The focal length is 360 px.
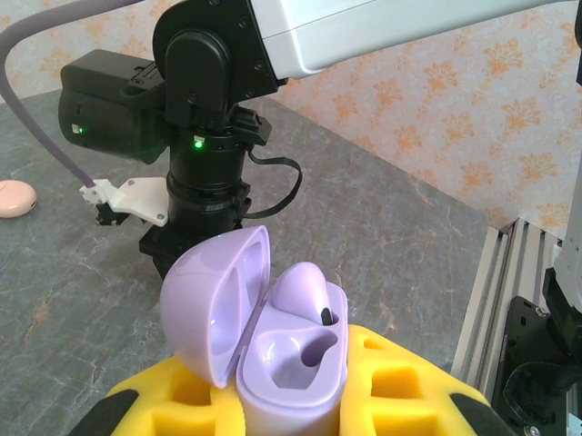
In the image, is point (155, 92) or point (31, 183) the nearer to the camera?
point (155, 92)

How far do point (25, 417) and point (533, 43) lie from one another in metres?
0.738

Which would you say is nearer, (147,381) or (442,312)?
(147,381)

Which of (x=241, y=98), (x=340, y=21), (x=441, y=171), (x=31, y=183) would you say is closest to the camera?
(x=340, y=21)

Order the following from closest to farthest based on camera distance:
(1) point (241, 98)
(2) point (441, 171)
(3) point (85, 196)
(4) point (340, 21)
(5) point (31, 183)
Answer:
(4) point (340, 21) < (1) point (241, 98) < (3) point (85, 196) < (5) point (31, 183) < (2) point (441, 171)

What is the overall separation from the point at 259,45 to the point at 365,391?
18.0cm

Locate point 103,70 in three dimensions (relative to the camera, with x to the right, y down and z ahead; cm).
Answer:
(-11.8, -9.6, 22.9)

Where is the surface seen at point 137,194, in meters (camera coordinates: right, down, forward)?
(-0.133, -0.022, 0.320)

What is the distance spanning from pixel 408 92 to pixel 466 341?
1.435ft

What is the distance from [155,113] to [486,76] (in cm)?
55.1

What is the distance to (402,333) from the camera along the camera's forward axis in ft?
1.340

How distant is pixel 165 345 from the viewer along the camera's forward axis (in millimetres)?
334

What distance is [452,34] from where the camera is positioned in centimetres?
56.8

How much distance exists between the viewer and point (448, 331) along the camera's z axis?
0.425 meters

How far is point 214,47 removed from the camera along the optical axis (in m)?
0.185

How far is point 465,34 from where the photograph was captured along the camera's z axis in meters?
0.558

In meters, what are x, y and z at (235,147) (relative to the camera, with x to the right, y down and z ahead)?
(-0.036, -0.050, 0.252)

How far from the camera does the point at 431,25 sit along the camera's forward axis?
181 mm

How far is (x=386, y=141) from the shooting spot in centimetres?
71.6

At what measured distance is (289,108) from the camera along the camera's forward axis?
730mm

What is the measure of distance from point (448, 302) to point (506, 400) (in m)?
0.122

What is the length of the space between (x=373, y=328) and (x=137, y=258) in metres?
0.275
